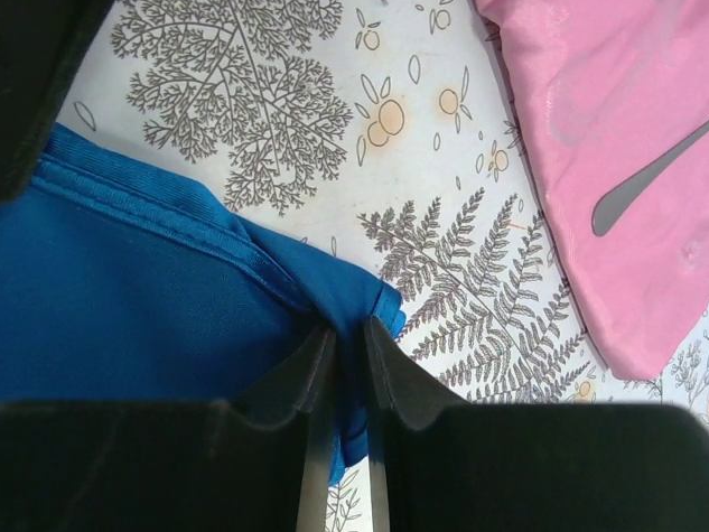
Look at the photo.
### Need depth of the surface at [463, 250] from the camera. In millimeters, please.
The depth is 175 millimeters.

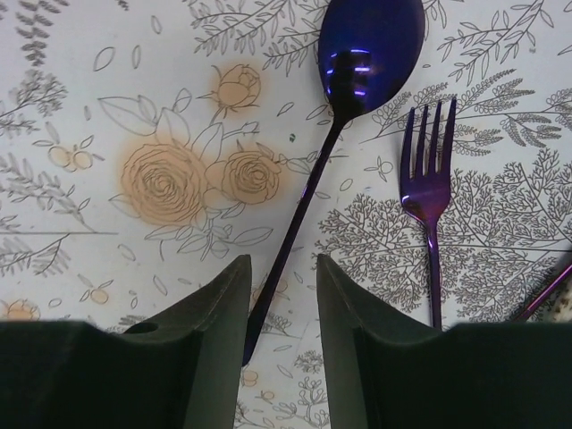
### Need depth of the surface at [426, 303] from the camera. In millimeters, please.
The depth is 194 millimeters.

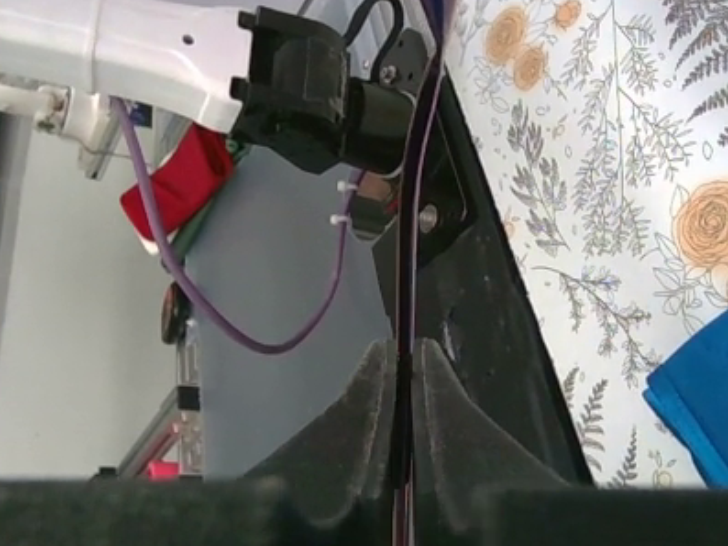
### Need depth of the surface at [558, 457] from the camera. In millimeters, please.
The depth is 373 millimeters.

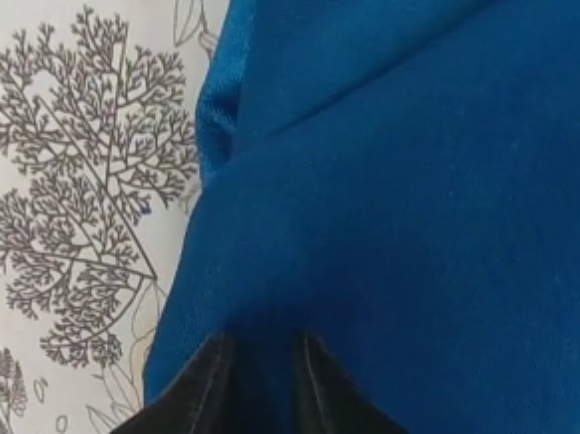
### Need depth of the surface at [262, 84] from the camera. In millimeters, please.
The depth is 138 millimeters.

